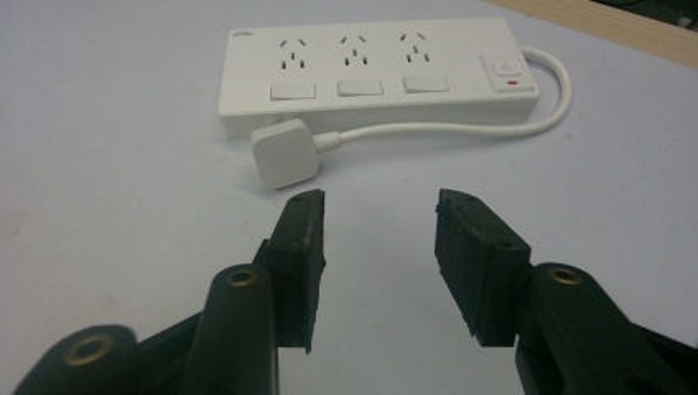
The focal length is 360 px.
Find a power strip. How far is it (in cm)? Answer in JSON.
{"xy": [364, 74], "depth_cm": 24.3}
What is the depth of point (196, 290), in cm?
19.4
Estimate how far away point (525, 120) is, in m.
0.254
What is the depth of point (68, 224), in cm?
21.4
